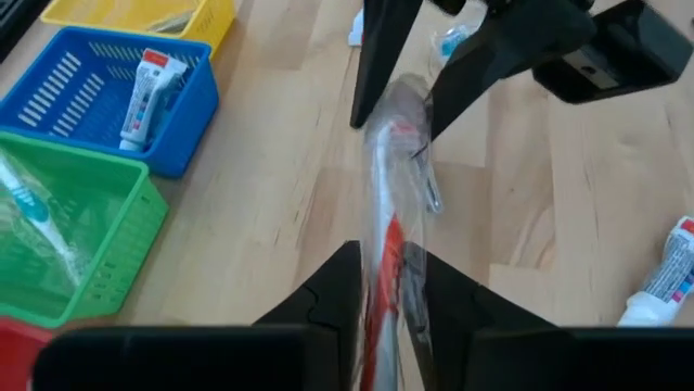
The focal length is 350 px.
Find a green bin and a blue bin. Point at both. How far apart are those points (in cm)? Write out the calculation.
Green bin: pixel (106, 204), depth ≈ 28.9 cm
Blue bin: pixel (63, 108), depth ≈ 32.1 cm
Offset in the image plane ≈ 10.9 cm
Depth offset = 32.1 - 28.9 = 3.2 cm
Straight-line distance = sqrt(offset in the image plane^2 + depth offset^2) = sqrt(10.9^2 + 3.2^2) = 11.4 cm
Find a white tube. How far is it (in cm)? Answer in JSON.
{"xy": [654, 305], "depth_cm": 21.2}
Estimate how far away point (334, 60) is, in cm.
34.8
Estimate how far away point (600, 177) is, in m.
0.272
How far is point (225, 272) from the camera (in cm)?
26.6
